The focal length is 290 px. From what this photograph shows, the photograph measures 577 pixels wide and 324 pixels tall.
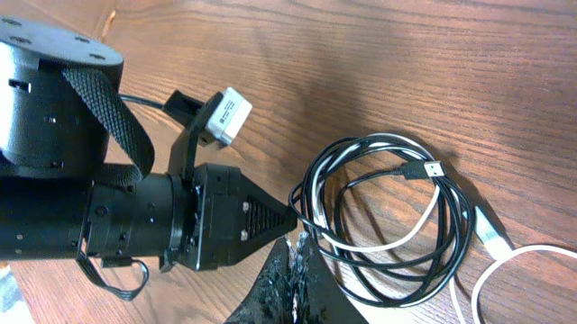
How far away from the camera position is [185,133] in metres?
0.218

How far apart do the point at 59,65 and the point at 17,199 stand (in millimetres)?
72

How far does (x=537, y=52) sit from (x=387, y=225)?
186mm

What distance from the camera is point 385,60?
0.302 meters

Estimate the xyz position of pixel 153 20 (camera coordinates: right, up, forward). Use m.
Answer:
(-0.273, 0.291, 0.600)

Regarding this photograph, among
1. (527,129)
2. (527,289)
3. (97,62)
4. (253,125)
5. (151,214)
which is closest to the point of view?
(97,62)

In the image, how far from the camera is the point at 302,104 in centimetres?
34.5

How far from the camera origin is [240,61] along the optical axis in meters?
0.422

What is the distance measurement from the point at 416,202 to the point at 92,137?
0.241 meters

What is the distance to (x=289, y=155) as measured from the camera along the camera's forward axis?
337mm

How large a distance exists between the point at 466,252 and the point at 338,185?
121 millimetres

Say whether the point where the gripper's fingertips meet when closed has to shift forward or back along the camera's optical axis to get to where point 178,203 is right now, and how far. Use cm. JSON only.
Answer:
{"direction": "forward", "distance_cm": 9.0}

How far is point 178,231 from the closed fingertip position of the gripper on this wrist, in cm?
11.0

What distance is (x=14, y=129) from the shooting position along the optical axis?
12.0cm

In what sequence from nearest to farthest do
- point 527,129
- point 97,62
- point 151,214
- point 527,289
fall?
point 97,62 → point 151,214 → point 527,289 → point 527,129

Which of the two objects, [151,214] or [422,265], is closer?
[151,214]

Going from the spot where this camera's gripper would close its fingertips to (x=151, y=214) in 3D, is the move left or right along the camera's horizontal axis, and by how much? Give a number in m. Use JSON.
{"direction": "left", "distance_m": 0.080}

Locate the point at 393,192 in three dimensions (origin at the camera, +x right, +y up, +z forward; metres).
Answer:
(0.098, -0.029, 0.266)

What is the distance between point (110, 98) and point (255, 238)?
0.134 meters

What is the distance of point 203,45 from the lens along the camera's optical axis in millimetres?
482

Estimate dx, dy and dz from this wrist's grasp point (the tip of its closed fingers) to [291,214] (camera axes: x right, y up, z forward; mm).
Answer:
(5, -10, 150)

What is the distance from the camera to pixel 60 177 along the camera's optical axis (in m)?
0.139

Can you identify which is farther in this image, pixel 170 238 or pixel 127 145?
pixel 170 238

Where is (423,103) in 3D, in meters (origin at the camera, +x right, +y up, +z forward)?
(0.128, 0.053, 0.272)

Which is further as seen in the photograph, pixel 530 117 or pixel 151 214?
pixel 530 117

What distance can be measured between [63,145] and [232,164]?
251mm

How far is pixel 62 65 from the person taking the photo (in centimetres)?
11.8
